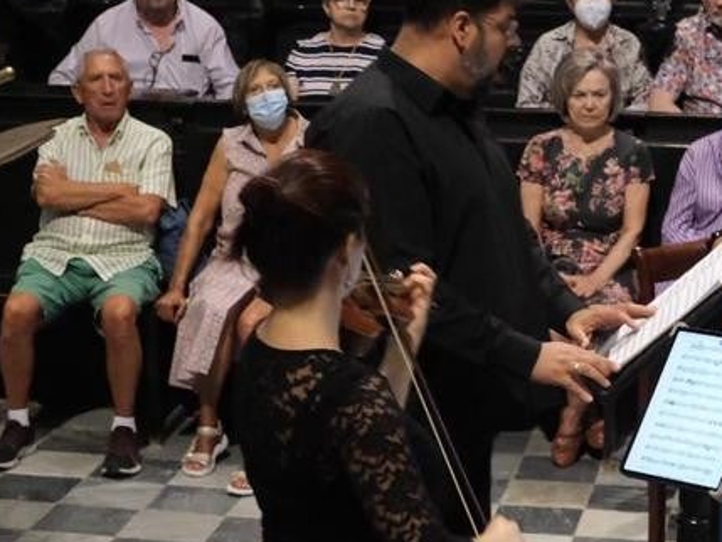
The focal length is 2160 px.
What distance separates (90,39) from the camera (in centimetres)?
786

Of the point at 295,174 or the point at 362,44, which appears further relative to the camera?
the point at 362,44

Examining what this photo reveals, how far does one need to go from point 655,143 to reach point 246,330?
4.90ft

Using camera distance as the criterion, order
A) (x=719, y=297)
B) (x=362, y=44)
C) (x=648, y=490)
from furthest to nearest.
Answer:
(x=362, y=44), (x=648, y=490), (x=719, y=297)

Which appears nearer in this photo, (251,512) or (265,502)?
(265,502)

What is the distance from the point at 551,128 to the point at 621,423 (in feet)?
3.34

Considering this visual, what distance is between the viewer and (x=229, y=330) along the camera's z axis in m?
6.58

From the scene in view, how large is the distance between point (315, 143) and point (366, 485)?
1051mm

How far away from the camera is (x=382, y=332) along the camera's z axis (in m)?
3.56

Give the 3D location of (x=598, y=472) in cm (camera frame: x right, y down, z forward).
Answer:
(72, 61, 651)

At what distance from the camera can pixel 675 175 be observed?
6848 mm

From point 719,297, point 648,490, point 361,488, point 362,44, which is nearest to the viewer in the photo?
point 361,488

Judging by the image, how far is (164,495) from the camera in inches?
251

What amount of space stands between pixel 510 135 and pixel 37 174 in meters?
1.55

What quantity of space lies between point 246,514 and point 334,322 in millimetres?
3208

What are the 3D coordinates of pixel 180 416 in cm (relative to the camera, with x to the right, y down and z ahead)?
(-58, 47, 705)

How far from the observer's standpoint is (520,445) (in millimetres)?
6799

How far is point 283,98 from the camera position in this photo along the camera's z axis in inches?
260

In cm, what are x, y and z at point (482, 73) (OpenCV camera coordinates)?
(21, -35, 380)

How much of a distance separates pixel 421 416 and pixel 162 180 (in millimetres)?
3188

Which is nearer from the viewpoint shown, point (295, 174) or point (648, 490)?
point (295, 174)

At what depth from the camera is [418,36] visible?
149 inches

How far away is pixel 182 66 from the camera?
7.85 meters
